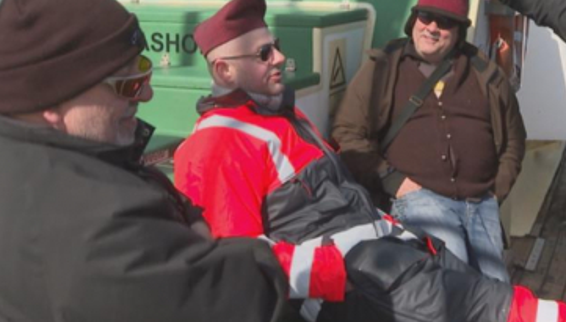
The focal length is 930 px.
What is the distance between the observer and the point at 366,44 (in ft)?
15.1

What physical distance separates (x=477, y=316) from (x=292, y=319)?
742mm

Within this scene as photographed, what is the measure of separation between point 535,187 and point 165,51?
3496 mm

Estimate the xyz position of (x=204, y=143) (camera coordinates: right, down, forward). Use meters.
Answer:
(-0.23, -0.05, 2.81)

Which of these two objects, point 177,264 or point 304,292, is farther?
point 304,292

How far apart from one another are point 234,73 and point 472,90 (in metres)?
1.14

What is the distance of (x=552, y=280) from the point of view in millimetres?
5231

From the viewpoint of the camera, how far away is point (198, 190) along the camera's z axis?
9.08 ft

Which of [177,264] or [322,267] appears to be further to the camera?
[322,267]

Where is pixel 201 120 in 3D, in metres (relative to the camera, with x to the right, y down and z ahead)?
(-0.25, -0.13, 2.93)

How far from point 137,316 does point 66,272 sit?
0.14 meters

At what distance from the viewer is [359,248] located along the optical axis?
9.38 feet

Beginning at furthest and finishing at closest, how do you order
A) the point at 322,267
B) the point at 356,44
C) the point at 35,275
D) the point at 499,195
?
the point at 356,44 > the point at 499,195 > the point at 322,267 > the point at 35,275

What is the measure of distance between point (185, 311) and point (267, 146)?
1.33m

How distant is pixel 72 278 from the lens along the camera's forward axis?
154 cm

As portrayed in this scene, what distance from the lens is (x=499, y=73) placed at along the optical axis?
12.2 ft

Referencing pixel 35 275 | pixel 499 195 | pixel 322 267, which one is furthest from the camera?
pixel 499 195

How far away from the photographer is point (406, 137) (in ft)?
12.0

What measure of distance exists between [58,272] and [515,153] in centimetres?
255

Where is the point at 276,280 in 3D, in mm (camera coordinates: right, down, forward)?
(-12, 225, 1749)

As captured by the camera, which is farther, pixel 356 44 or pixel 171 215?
pixel 356 44

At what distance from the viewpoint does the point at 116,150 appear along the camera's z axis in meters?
1.70

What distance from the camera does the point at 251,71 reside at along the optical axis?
117 inches
